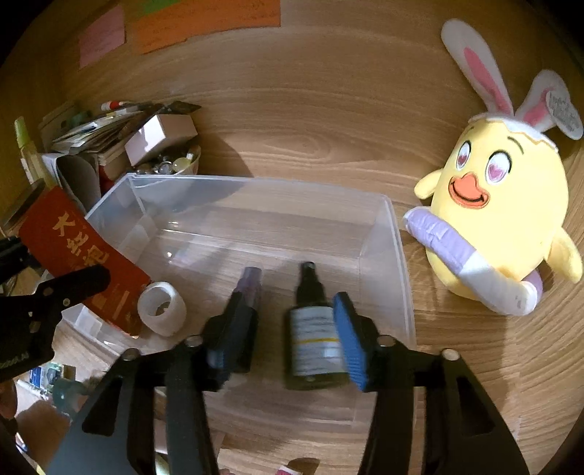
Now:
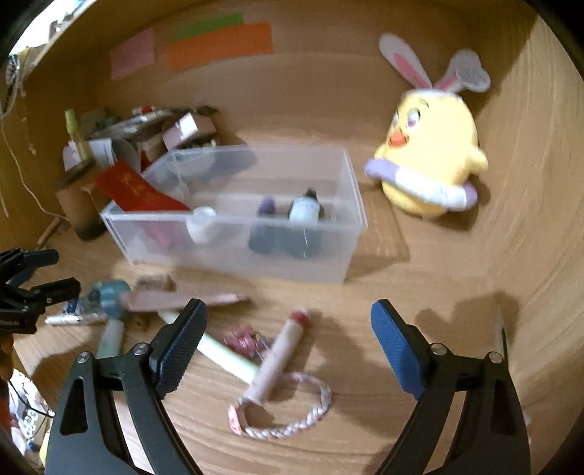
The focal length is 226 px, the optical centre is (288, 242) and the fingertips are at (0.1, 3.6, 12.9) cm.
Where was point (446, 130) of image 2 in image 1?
[539, 201]
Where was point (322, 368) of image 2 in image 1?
out of view
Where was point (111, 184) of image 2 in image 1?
[38, 235]
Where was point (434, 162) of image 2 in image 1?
[514, 247]
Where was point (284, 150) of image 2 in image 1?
[292, 186]
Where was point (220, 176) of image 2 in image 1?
[198, 204]
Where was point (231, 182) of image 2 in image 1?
[212, 212]
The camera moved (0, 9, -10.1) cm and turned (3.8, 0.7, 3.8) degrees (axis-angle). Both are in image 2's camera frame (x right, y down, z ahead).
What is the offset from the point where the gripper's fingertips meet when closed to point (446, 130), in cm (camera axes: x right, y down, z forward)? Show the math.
Match in image 1: (539, 201)
Lens distortion: too large to triangulate
Depth by eye: about 18.4 cm
Right of the camera: about 17.8 cm
Down from the camera: about -12.5 cm
From the fingertips = (right, down, depth) - fingertips = (17.8, -12.5, 18.4) - (0.1, 3.6, 12.9) = (17.7, -16.1, 5.5) cm
If I closed now, would that point be between the fingertips? no
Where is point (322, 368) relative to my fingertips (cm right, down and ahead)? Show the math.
Match in image 1: out of view, so can't triangulate
Depth by eye: about 15.1 cm
Right of the camera: about 2.6 cm
Down from the camera: about 9.6 cm
From the fingertips = (right, down, depth) - fingertips = (2.6, 9.6, 15.1) - (0.1, 3.6, 12.9) = (2.5, 6.0, 2.2) cm
If I closed now, would that point be between the fingertips? no
